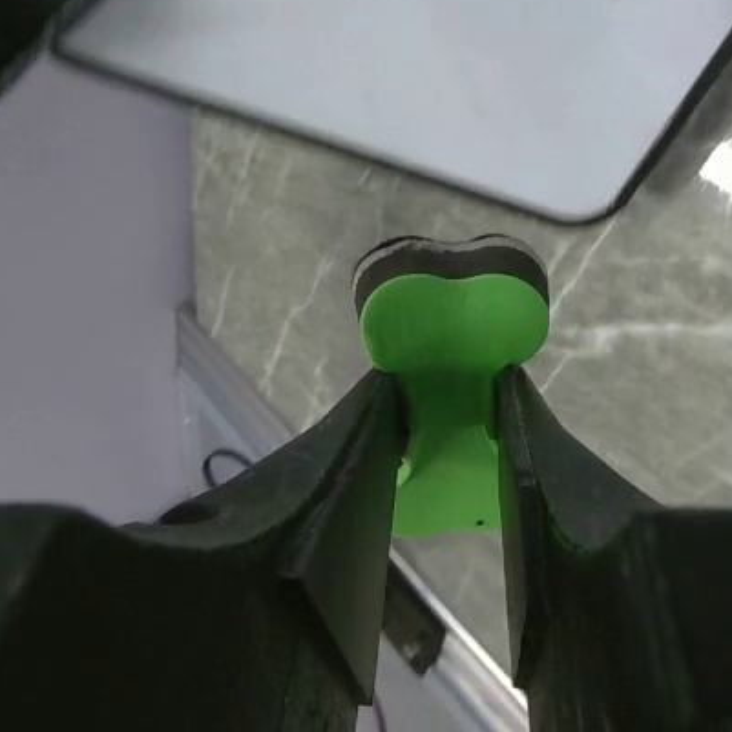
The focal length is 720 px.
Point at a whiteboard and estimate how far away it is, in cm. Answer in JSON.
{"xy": [490, 24], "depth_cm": 22.4}
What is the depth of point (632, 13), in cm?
22.2
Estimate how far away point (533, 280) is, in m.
0.13
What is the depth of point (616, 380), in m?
0.32
